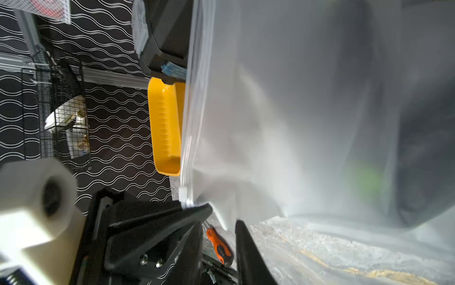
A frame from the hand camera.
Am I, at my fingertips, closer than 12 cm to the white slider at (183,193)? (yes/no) yes
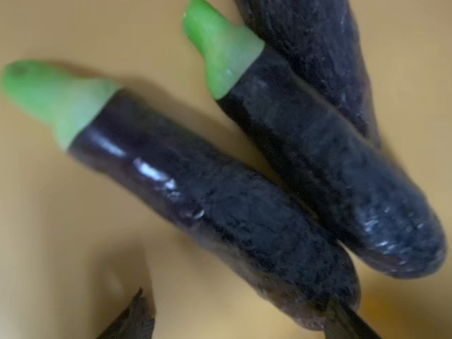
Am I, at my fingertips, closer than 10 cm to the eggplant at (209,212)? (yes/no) yes
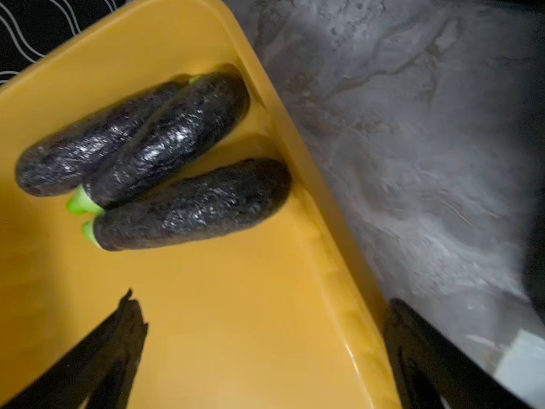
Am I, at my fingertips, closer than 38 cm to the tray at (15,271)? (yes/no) yes
